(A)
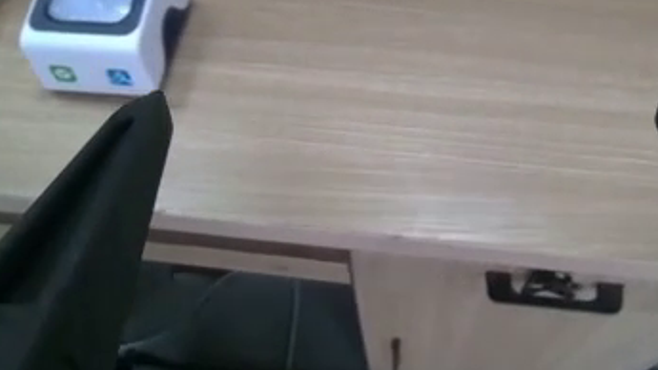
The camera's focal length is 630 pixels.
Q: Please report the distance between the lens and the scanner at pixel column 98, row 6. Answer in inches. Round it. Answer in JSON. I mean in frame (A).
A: {"value_in": 18}
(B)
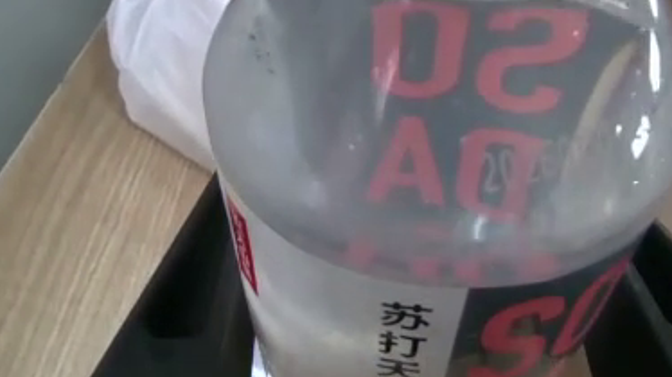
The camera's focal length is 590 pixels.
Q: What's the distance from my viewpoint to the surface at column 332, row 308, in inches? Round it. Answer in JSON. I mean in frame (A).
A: {"value_in": 44}
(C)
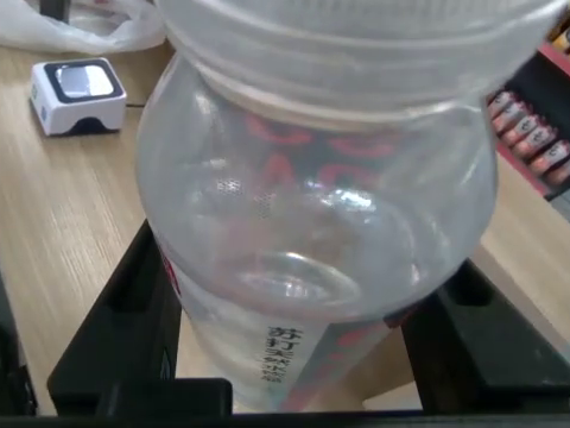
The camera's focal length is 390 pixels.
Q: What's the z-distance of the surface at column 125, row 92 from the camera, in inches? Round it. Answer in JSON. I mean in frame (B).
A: {"value_in": 14}
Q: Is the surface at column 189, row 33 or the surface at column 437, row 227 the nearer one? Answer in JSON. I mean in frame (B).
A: {"value": "surface at column 437, row 227"}
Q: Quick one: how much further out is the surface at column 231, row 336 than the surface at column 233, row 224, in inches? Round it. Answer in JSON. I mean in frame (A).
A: {"value_in": 27}
